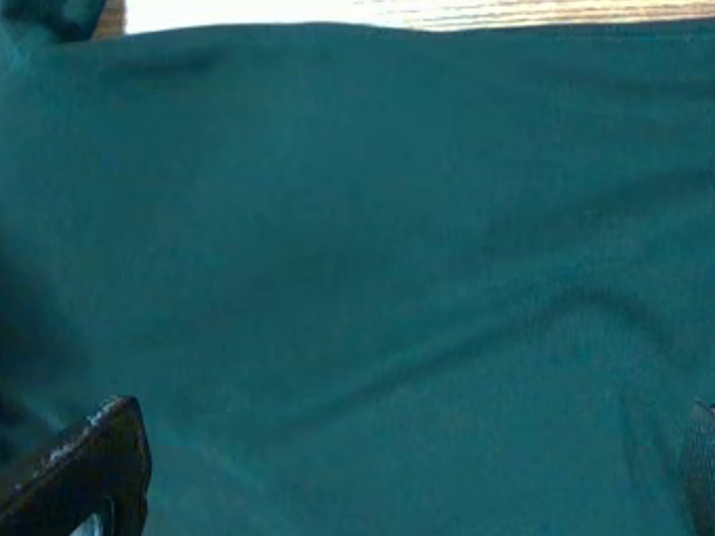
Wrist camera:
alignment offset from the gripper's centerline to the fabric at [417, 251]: left 6 millimeters and down 62 millimeters
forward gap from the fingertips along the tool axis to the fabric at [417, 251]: 157 millimeters
